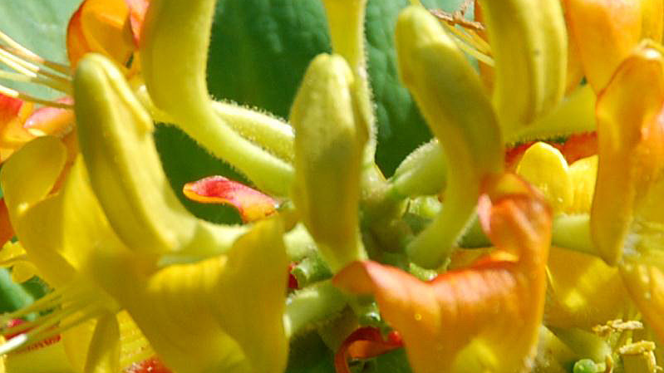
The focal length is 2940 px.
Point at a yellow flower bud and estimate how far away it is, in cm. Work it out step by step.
Location: (449, 126)
Endpoints: (425, 9), (449, 255)
Apparent span = √((449 - 425)² + (255 - 9)²) = 247 px
Actual span ≈ 1.2 cm
Depth = focal length · actual span / apparent span = 2940 · 1.2 / 247 = 14.3 cm
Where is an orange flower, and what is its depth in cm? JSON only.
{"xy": [477, 370], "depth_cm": 14.4}
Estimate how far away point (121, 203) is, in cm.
14.3
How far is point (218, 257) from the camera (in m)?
0.15
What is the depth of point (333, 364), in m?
0.16
